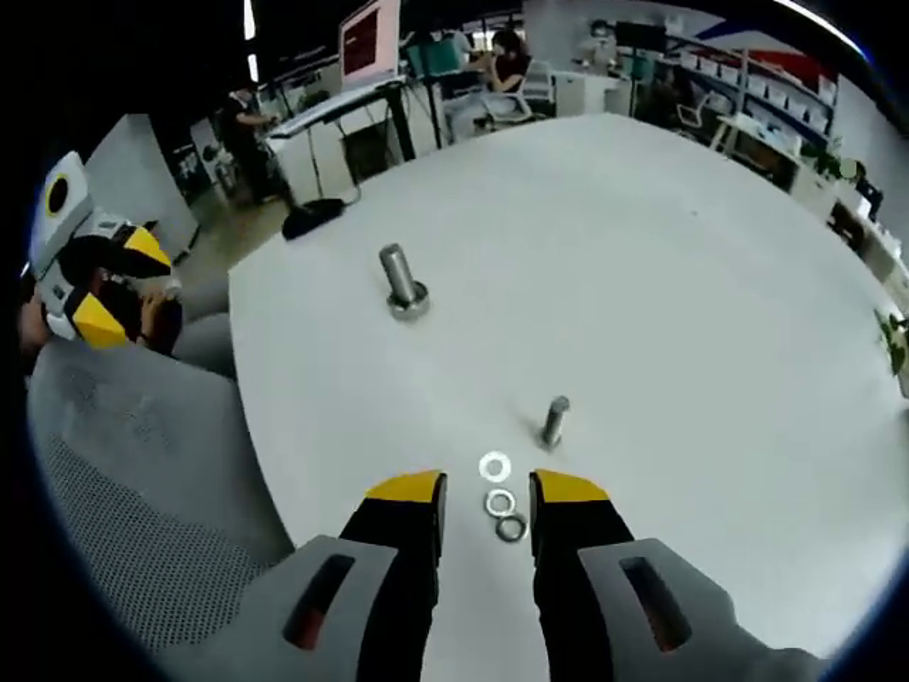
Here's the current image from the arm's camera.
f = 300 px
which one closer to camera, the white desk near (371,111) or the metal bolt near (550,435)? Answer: metal bolt
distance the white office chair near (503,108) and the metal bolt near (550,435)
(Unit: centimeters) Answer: 235.2
